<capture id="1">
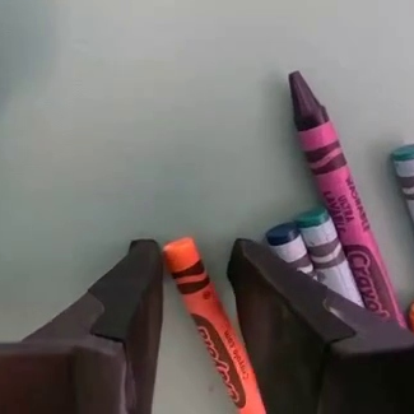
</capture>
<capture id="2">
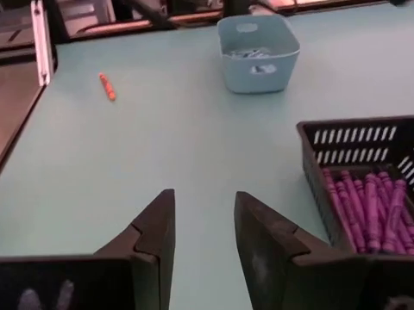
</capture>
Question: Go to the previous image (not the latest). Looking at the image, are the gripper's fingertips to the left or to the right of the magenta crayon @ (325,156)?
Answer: left

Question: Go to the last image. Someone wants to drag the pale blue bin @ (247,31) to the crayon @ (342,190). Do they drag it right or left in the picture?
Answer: right

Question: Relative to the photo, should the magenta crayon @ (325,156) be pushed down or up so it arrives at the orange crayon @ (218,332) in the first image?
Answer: down

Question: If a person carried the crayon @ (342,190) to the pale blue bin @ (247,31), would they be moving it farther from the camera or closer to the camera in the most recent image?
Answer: farther

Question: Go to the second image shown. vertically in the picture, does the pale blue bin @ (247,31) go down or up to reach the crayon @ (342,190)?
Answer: down

